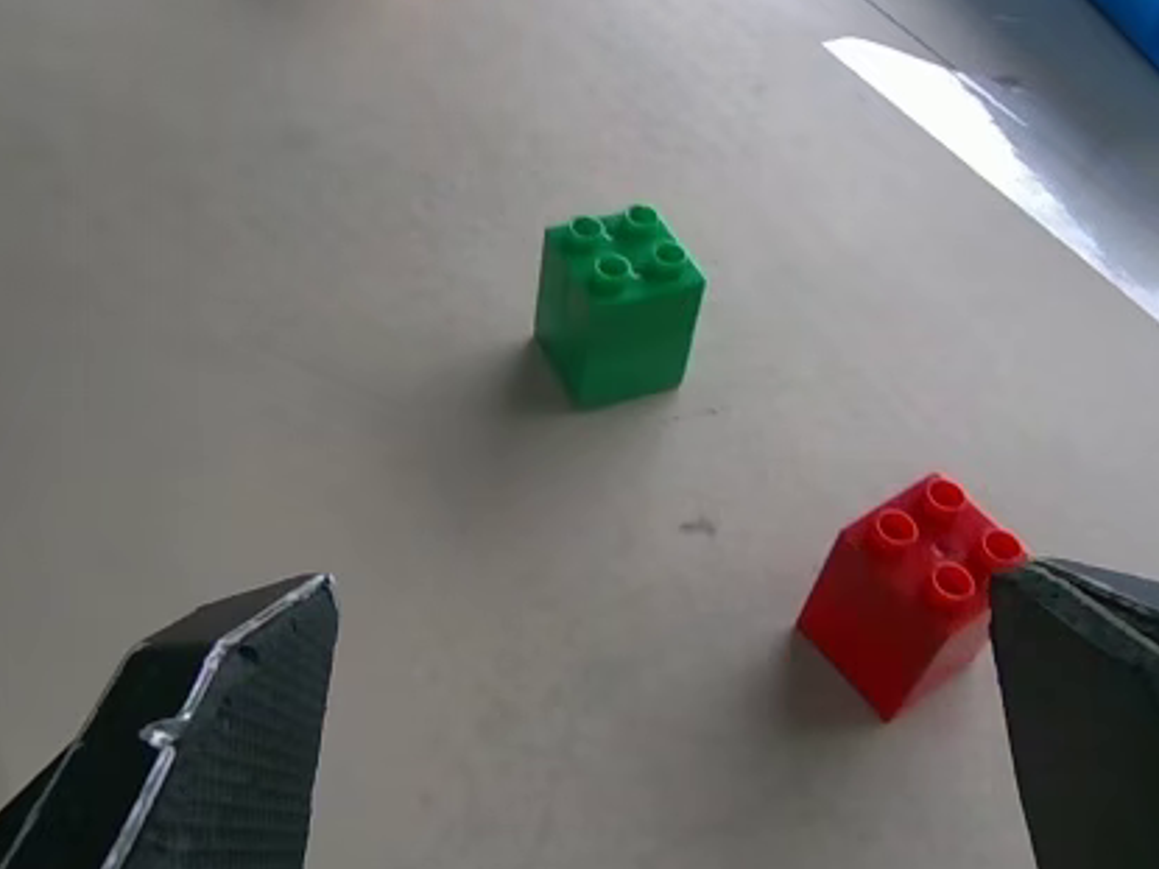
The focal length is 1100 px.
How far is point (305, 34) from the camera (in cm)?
36.1
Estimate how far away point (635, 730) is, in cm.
22.1
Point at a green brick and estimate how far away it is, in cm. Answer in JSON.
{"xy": [624, 286], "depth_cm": 25.0}
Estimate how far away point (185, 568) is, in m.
0.233
